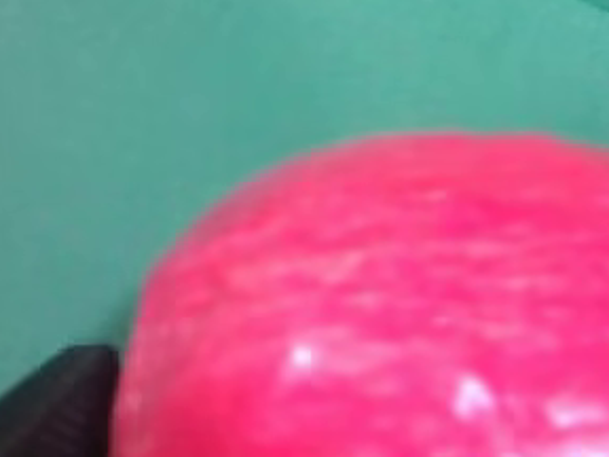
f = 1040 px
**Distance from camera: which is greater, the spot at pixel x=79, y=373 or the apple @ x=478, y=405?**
spot at pixel x=79, y=373

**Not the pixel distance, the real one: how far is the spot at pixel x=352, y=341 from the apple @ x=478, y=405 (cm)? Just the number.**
1.2

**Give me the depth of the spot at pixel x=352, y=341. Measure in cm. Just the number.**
8.9

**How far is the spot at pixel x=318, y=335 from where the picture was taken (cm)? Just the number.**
9.0

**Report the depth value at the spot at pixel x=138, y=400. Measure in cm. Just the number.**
10.0

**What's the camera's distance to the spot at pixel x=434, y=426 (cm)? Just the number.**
8.3

